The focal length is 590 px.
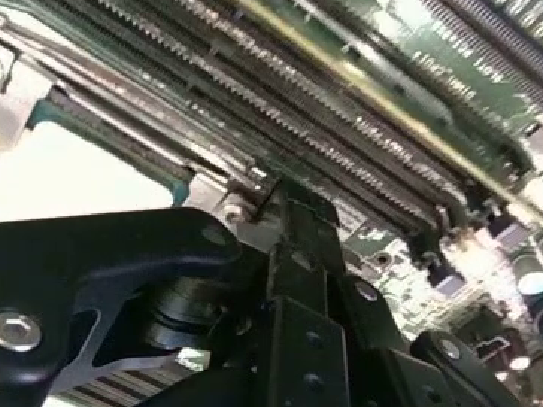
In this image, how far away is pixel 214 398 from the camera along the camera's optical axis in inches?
3.16

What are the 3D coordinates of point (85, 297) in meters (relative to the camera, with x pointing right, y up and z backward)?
(-0.028, -0.014, -0.088)

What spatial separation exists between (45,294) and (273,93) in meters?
0.08

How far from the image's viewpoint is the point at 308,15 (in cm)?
13.3

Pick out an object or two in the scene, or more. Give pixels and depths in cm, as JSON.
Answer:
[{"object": "pale plate", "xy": [87, 172], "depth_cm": 15.1}]

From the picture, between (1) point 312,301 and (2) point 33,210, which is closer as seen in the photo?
(1) point 312,301

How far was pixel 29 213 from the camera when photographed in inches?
6.25

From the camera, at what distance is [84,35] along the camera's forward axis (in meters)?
0.14

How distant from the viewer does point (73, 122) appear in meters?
0.15

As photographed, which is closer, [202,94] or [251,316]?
[251,316]

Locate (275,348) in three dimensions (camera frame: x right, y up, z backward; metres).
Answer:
(0.001, -0.022, -0.087)

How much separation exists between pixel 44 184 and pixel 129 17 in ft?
0.16

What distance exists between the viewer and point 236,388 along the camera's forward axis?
0.08m

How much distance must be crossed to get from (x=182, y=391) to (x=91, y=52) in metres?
0.09

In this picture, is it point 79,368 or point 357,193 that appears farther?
point 357,193

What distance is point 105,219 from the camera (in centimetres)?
10.3

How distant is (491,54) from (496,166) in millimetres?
28

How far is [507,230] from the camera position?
0.466 feet
